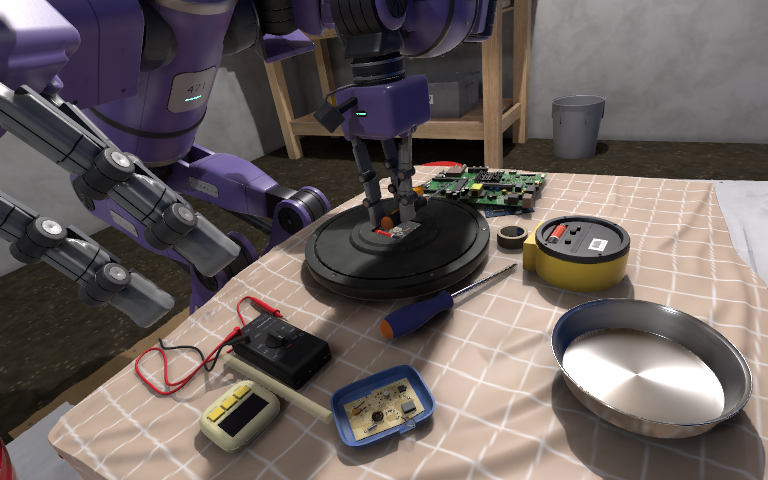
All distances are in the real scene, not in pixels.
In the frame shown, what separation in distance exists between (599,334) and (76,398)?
1.288 meters

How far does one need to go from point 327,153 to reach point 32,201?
1568 mm

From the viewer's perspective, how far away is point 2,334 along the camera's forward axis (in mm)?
1429

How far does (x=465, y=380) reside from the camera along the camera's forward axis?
419mm

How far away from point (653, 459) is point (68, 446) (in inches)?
21.15

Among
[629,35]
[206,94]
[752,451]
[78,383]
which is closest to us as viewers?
[752,451]

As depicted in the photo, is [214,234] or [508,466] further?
[508,466]

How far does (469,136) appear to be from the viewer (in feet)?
6.793

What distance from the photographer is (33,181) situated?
6.167 feet

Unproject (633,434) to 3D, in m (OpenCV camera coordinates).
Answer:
(0.208, 0.162, 0.346)

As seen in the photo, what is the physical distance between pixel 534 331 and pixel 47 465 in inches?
43.75

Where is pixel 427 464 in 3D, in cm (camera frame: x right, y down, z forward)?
(3.6, 18.4, 34.1)

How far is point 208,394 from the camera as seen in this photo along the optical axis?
0.451 m

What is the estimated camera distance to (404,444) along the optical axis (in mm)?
367

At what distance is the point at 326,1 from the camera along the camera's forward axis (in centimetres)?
74.2

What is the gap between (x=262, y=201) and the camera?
0.937 metres

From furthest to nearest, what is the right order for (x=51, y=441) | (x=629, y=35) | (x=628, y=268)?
1. (x=629, y=35)
2. (x=628, y=268)
3. (x=51, y=441)

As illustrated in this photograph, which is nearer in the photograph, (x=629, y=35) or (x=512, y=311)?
(x=512, y=311)

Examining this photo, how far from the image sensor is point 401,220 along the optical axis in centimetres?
57.0

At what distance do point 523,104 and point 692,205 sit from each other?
180.8 centimetres

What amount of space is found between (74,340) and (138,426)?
1.192 metres

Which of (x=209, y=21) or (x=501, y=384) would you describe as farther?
(x=209, y=21)

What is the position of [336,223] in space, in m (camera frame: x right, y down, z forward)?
(-0.081, -0.028, 0.711)
